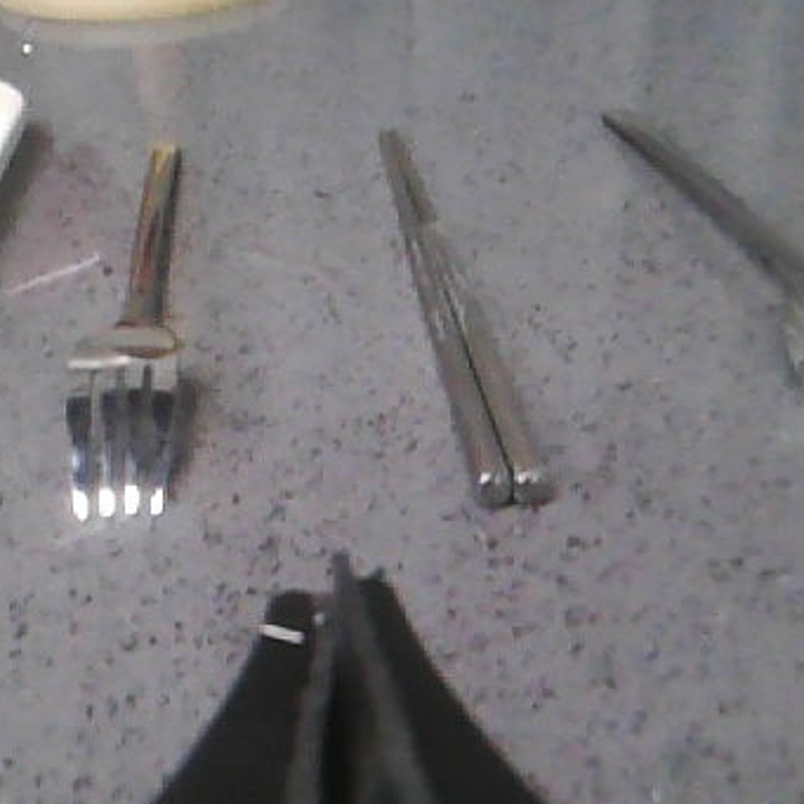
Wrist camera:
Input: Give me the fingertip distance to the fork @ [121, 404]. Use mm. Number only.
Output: 137
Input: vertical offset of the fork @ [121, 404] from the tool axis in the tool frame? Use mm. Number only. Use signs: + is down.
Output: 24
